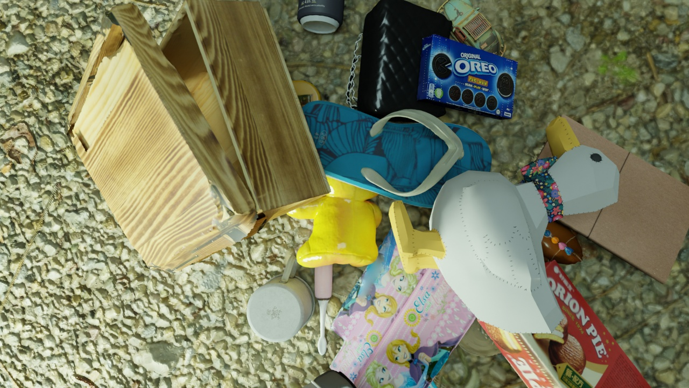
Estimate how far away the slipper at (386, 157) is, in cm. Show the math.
Edge pixels: (311, 136), (491, 168)
Physical size across the line of sight ≈ 22.7 cm
Size in the image = √((491 − 311)² + (168 − 136)²) = 183 px
Focal length ≈ 490 px
Depth = focal length × physical size ÷ size in the image = 490 × 22.7 ÷ 183 = 60.8 cm
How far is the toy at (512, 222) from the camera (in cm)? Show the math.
Edge pixels: (392, 203), (615, 202)
Physical size across the line of sight ≈ 25.8 cm
Size in the image = √((615 − 392)² + (203 − 202)²) = 223 px
Depth = focal length × physical size ÷ size in the image = 490 × 25.8 ÷ 223 = 56.7 cm
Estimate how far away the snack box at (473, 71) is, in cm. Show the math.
Edge pixels: (420, 65), (515, 88)
Physical size across the line of sight ≈ 12.9 cm
Size in the image = √((515 − 420)² + (88 − 65)²) = 98 px
Depth = focal length × physical size ÷ size in the image = 490 × 12.9 ÷ 98 = 64.5 cm
